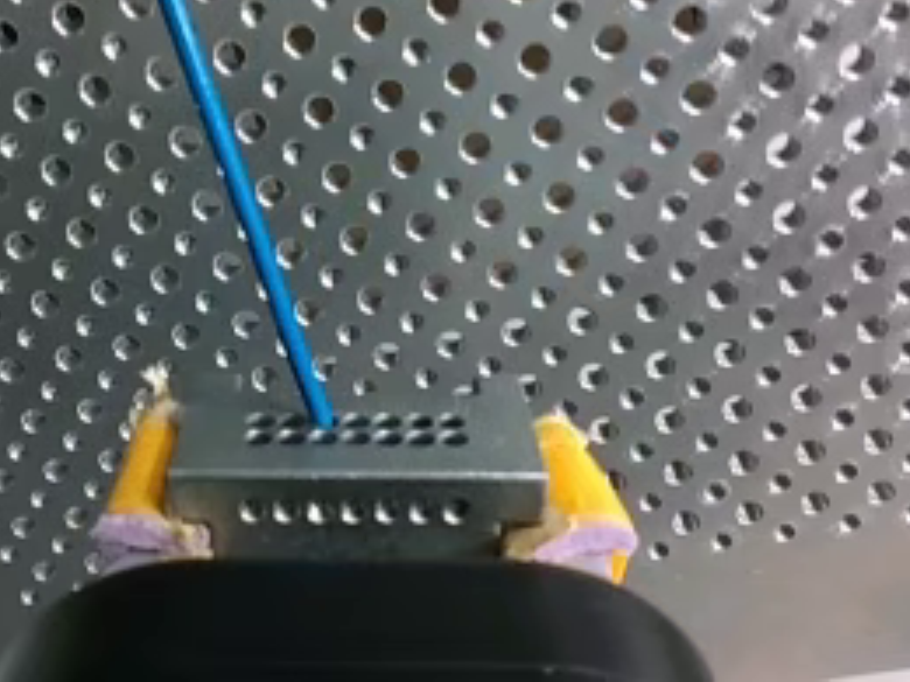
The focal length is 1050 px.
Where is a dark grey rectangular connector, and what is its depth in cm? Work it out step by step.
Pixel: (404, 484)
Edge pixels: (173, 468), (540, 468)
Size in the image = 540 - 173 = 367 px
Real size ~ 4.1 cm
Distance = focal length * real size / size in the image = 1050 * 4.1 / 367 = 11.7 cm
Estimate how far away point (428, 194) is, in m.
0.302
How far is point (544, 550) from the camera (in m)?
0.117
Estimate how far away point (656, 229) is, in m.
0.301
